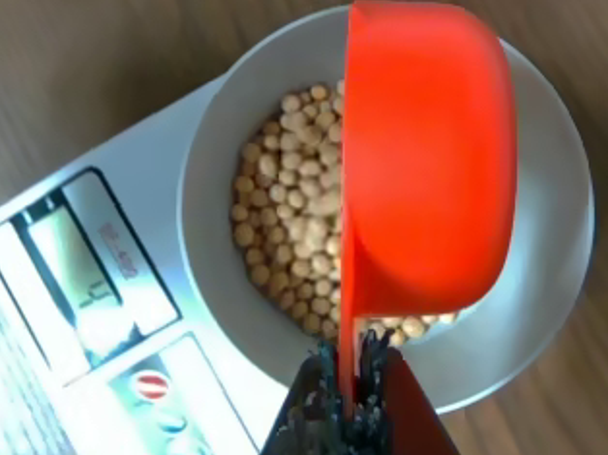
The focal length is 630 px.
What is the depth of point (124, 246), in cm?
23.8
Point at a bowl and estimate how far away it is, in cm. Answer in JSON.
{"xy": [471, 353], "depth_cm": 19.3}
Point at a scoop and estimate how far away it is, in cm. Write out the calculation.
Location: (428, 121)
Edge pixels: (344, 203), (514, 206)
Size in the image = √((514 - 344)² + (206 - 203)²) = 170 px
True size ≈ 2.5 cm
Distance = focal length · true size / size in the image = 630 · 2.5 / 170 = 9.3 cm
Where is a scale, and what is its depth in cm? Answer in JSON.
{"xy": [167, 403], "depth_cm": 23.4}
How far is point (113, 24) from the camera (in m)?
0.267
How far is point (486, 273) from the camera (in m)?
0.094
